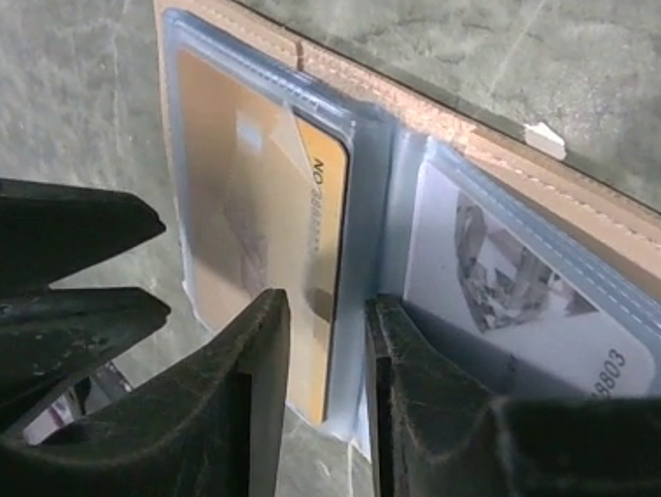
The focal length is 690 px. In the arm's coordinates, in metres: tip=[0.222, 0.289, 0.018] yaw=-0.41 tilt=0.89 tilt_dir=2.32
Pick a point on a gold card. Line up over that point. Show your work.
Gold card: at (264, 172)
Where the gripper would land: (339, 298)
Gap right in the picture: about -0.020 m
Gap up in the picture: about 0.024 m
Picture right, in the arm's axes = (cos(yaw), sin(yaw)) = (cos(-0.41), sin(-0.41)) = (0.917, -0.399)
Picture up, in the arm's axes = (-sin(yaw), cos(yaw)) = (0.399, 0.917)
Move = gap right * picture right + gap up * picture up = -0.020 * (0.917, -0.399) + 0.024 * (0.399, 0.917) = (-0.009, 0.030) m
New position = tip + move = (0.222, 0.289) + (-0.009, 0.030) = (0.213, 0.319) m
Length of the move = sqrt((-0.009)^2 + 0.030^2) = 0.031 m
Lined up before the move (within 0.02 m)? 0.031 >= 0.02, so no
